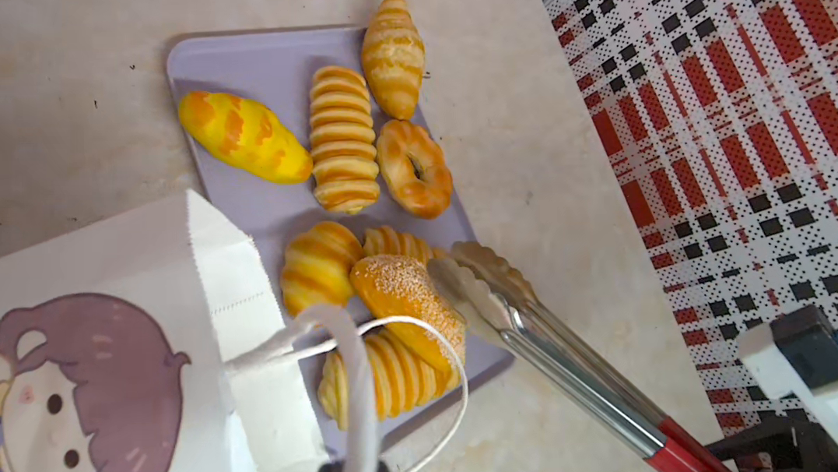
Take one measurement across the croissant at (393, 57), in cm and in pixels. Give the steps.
True size: about 6.6 cm
Edge pixels: (362, 57), (424, 57)
Apparent size = 424 - 362 = 62 px
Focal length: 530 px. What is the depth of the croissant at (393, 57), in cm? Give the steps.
Depth = focal length * true size / apparent size = 530 * 6.6 / 62 = 56.4 cm
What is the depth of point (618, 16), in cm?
80.3
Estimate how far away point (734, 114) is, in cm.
69.3
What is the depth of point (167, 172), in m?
0.44
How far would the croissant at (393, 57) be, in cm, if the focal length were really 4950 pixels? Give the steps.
Depth = focal length * true size / apparent size = 4950 * 6.6 / 62 = 526.9 cm
